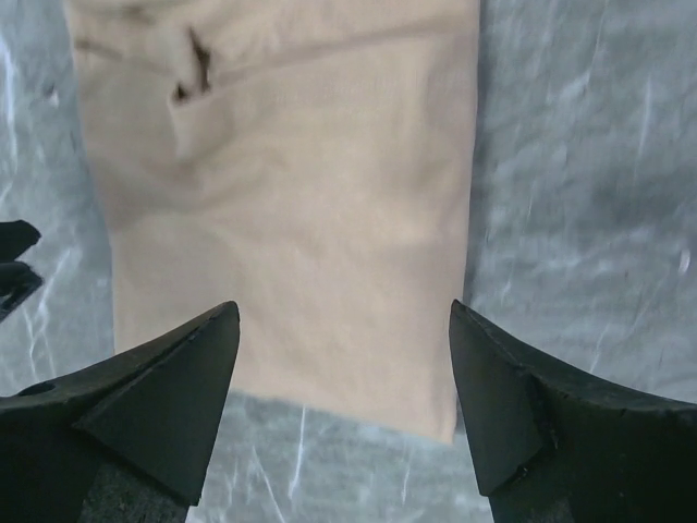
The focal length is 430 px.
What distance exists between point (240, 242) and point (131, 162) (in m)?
0.090

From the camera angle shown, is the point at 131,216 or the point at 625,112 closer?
the point at 625,112

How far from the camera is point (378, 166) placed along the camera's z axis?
0.209m

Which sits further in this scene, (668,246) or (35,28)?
(35,28)

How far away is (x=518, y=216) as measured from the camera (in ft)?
0.631

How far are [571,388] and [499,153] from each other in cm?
13.4

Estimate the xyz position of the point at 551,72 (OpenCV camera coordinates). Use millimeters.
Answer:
(78, -74, 169)

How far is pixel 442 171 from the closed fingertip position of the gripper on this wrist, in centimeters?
8.9

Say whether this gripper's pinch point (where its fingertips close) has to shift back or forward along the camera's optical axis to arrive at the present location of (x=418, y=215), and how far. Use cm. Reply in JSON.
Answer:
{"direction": "forward", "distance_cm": 6.1}

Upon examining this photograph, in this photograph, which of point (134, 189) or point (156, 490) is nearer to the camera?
point (156, 490)

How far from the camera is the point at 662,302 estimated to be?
18.1 centimetres

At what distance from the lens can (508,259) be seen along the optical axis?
20.1 centimetres

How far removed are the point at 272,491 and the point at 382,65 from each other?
30.8 centimetres

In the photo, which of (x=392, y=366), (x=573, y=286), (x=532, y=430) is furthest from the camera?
(x=392, y=366)

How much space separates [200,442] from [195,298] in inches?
7.40

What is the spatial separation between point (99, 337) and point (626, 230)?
0.373 meters

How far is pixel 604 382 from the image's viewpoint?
8.1 centimetres

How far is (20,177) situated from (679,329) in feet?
1.394

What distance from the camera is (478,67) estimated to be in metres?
0.179

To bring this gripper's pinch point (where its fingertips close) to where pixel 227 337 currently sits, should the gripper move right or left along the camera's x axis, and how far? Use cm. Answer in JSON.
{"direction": "left", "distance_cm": 3.6}

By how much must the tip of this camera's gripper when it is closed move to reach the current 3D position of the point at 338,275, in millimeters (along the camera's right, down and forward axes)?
(-5, -10, 90)

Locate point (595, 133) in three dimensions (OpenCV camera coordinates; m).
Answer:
(0.096, -0.051, 0.171)

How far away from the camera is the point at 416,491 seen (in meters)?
0.271

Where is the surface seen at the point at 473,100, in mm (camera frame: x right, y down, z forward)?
(50, -68, 184)

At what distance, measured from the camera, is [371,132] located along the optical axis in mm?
205

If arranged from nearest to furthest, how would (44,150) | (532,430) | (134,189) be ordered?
(532,430)
(134,189)
(44,150)

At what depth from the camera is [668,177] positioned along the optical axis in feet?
0.545
